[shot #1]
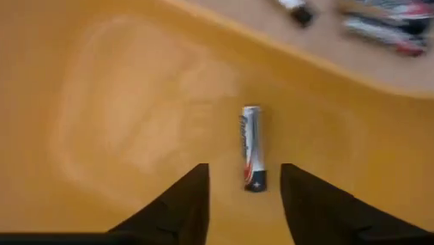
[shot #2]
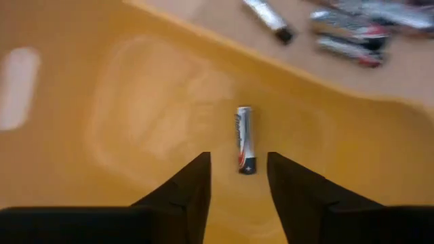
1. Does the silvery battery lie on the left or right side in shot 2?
Right
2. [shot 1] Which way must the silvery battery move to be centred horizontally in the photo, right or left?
Left
